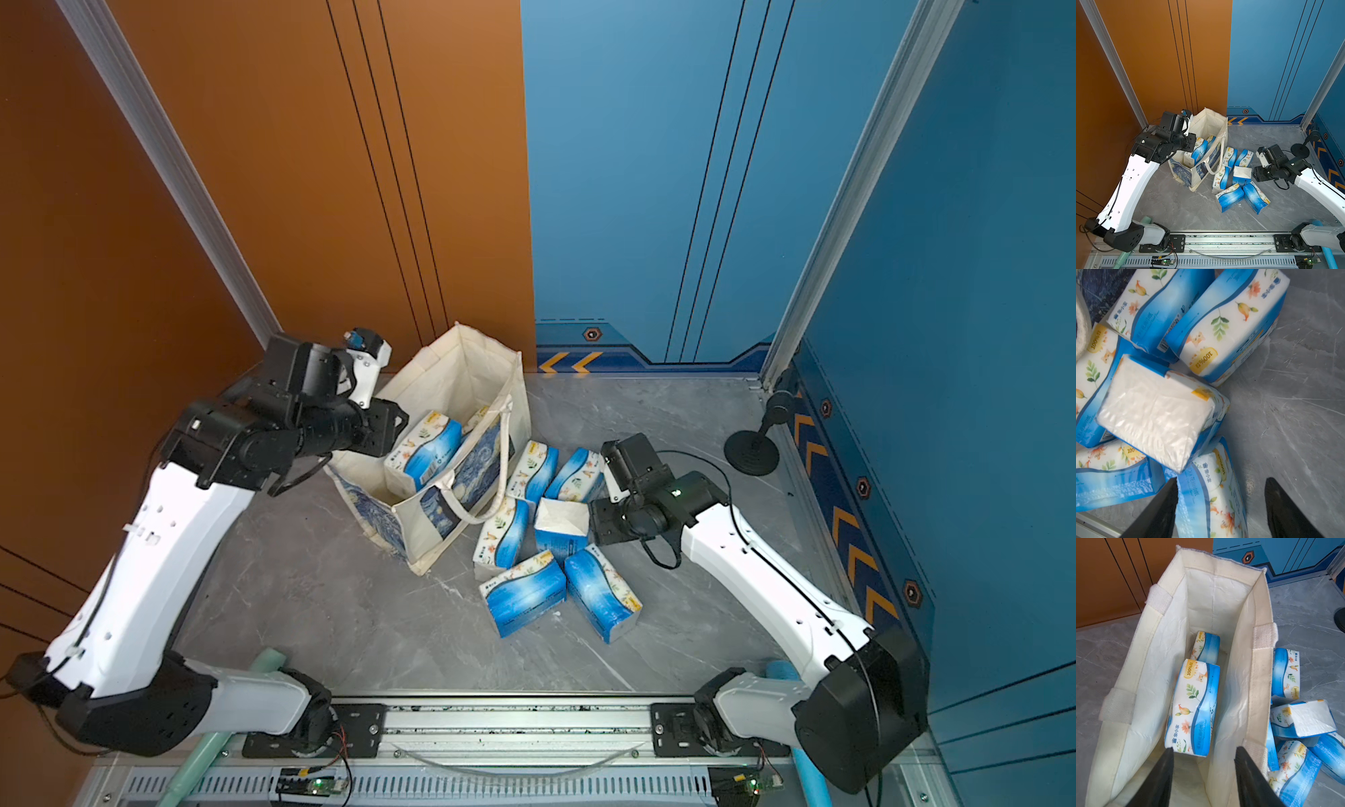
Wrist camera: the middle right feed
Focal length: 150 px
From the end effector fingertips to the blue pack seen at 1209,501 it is 3.2 inches.
